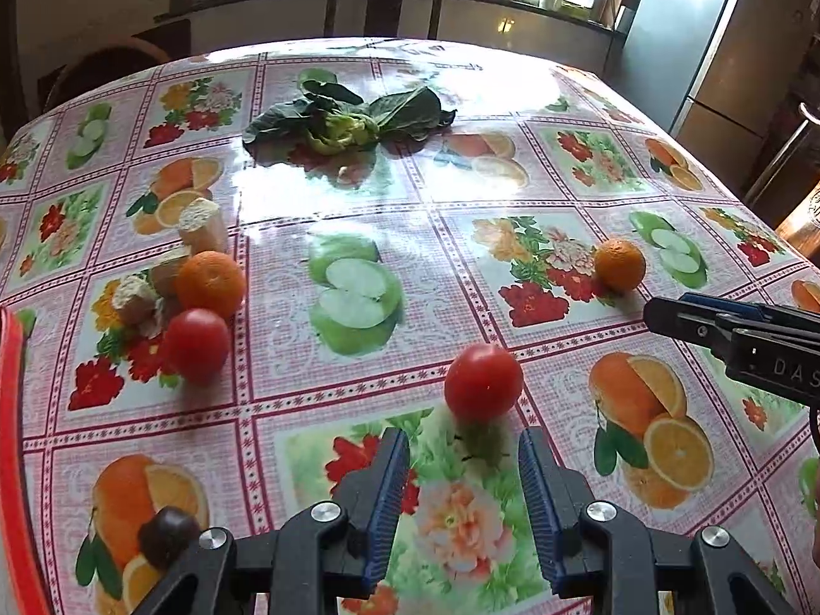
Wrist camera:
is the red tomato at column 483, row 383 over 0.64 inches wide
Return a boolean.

true

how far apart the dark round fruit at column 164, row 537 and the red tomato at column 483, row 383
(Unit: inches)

5.4

